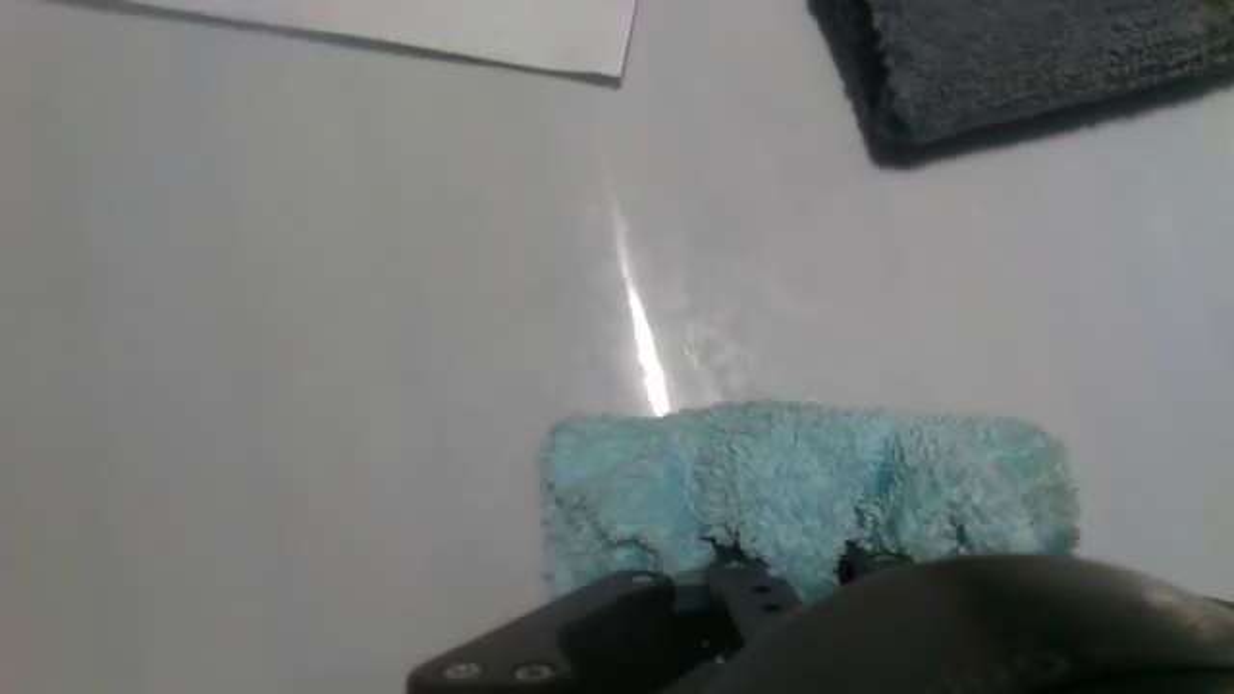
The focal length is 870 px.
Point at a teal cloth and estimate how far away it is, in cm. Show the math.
Location: (777, 479)
Edge pixels: (545, 492), (1079, 509)
Apparent size = √((1079 − 545)² + (509 − 492)²) = 534 px
Actual size ≈ 10.1 cm
Distance = focal length × actual size / apparent size = 870 × 10.1 / 534 = 16.5 cm
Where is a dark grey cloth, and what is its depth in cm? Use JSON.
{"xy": [961, 66], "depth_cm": 22.0}
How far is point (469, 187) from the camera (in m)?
0.253
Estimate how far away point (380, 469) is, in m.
0.240
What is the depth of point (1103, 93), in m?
0.233
